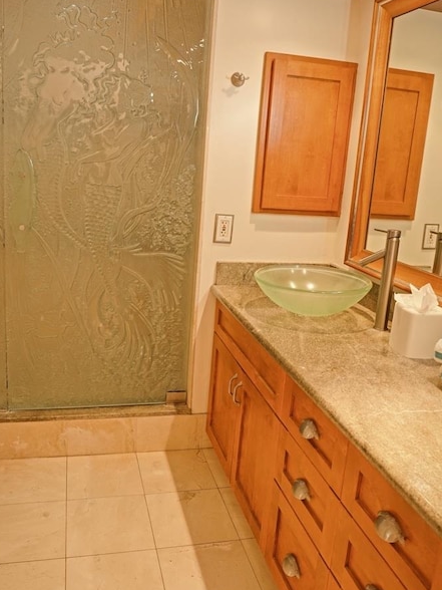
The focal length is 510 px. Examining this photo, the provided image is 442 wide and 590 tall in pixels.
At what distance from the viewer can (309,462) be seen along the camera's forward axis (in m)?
1.37

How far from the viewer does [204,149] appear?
84.5 inches

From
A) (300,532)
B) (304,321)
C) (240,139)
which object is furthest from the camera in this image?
(240,139)

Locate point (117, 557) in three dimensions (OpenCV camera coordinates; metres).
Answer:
(-0.36, 0.91, 1.82)

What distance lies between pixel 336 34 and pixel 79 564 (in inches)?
88.2

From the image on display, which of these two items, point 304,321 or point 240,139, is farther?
point 240,139

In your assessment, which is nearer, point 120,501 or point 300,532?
point 300,532

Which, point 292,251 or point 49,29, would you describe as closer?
point 49,29

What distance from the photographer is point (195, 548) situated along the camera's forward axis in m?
1.89

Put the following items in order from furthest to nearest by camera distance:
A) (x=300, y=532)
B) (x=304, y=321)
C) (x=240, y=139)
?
(x=240, y=139), (x=304, y=321), (x=300, y=532)

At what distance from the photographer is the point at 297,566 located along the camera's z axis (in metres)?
1.44

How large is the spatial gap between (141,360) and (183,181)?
86 centimetres

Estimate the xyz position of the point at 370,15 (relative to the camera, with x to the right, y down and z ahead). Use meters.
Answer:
(0.60, -1.12, 2.04)

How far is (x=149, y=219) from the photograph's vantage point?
2.26m

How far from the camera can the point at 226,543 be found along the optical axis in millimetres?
1928

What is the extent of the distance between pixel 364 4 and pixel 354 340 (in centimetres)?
140

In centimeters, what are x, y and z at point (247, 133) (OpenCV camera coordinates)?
(11, -68, 214)

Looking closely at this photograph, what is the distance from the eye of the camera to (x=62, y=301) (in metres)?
2.25

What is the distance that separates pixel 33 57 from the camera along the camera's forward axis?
1.99 metres

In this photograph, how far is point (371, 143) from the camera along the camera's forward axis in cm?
202

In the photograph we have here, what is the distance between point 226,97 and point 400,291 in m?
1.04

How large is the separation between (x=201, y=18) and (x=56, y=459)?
6.67ft

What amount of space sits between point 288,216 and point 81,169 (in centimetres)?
92
